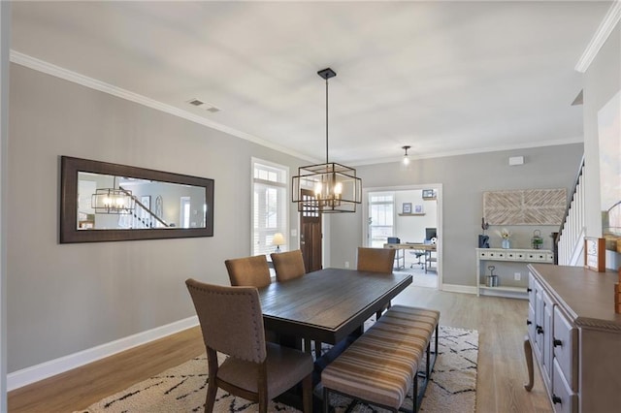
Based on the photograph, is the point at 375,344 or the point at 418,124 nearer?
the point at 375,344

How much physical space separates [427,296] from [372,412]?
3.60m

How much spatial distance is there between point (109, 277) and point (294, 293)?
1.89 m

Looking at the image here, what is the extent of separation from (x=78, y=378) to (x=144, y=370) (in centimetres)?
49

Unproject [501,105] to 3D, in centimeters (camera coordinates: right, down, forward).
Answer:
(218, -116, 346)

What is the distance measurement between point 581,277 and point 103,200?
3.76 metres

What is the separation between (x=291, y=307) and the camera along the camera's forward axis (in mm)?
2047

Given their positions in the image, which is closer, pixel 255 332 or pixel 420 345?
pixel 255 332

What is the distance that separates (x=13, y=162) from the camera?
2379mm

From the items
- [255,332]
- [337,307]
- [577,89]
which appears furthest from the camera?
[577,89]

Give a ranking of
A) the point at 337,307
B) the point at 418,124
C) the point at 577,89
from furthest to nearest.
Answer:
the point at 418,124
the point at 577,89
the point at 337,307

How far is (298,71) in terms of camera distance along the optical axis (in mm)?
2660

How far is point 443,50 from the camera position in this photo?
7.70 ft

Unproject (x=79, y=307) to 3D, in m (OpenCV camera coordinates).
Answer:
(-2.08, 0.91, 2.71)

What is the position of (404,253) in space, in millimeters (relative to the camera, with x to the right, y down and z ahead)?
(2692, 1353, 8688)

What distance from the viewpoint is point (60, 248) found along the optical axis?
262 cm

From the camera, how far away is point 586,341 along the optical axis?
105 cm

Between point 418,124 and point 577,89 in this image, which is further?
point 418,124

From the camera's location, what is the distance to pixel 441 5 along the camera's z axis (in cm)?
185

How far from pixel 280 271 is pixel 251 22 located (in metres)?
2.17

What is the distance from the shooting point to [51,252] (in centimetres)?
256

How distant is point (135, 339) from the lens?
313 centimetres

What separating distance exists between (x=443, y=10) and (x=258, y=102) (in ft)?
6.70
